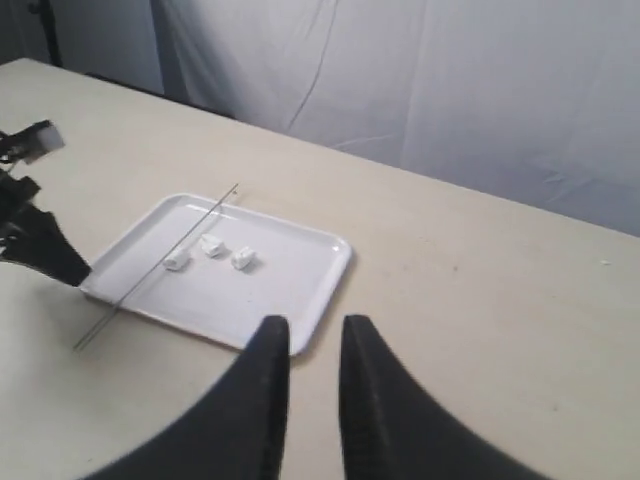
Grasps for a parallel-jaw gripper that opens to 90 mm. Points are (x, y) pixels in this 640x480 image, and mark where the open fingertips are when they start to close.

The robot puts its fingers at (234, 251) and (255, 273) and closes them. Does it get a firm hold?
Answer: Yes

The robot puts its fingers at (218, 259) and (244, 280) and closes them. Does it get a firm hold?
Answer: No

